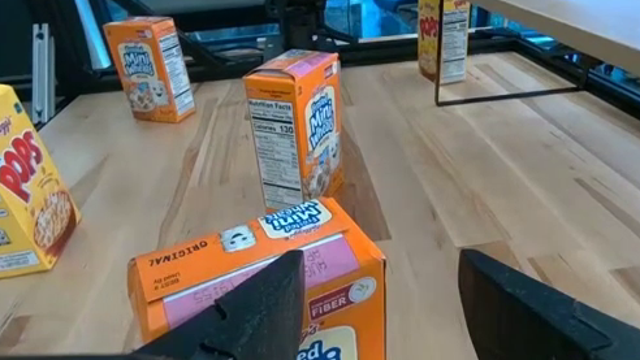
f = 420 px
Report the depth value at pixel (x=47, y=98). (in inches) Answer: 24.6
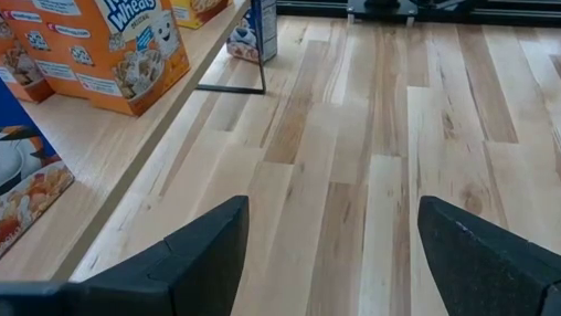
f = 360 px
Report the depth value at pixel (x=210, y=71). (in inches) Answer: 22.7
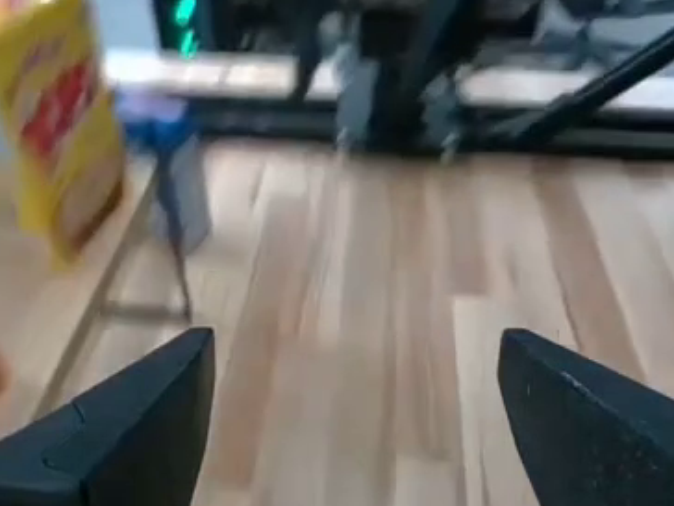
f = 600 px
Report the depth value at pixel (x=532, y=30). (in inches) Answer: 13.1
